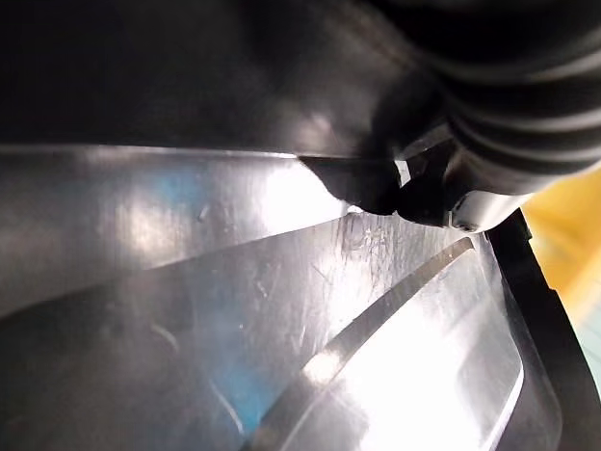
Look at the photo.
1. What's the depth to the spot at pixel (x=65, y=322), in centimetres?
Looks like 6.5 cm.
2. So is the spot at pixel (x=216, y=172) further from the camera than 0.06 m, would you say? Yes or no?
Yes.
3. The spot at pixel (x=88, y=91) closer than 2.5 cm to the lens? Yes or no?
No.
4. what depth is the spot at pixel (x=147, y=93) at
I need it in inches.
It's roughly 3.0 in from the lens.
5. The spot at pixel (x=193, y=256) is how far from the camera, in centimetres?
It's 8.2 cm away.
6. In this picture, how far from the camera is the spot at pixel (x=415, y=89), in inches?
It's roughly 3.1 in from the lens.
